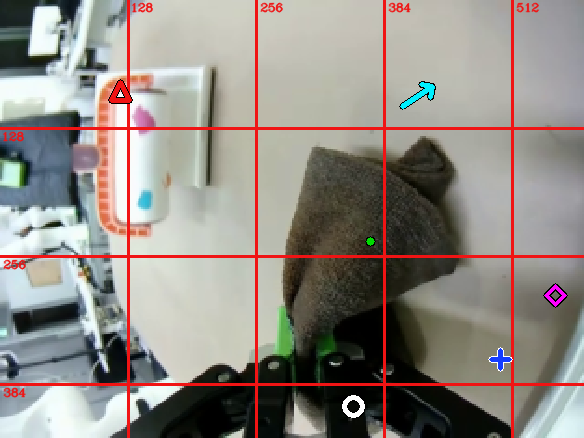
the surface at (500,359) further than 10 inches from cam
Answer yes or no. No
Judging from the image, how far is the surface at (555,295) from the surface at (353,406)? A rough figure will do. They're about 4 inches apart.
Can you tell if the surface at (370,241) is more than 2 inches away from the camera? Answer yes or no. Yes
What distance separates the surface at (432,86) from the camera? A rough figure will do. 5 inches.
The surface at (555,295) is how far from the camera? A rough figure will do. I'd estimate 4 inches.
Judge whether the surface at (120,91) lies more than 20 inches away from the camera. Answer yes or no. No
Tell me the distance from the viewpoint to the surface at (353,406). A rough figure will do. Its depth is about 3 inches.
